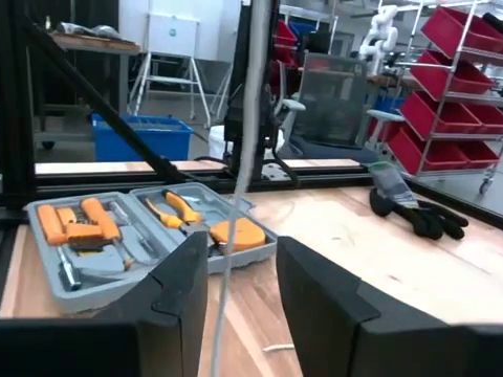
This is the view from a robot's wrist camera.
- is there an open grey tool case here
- yes
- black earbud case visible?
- no
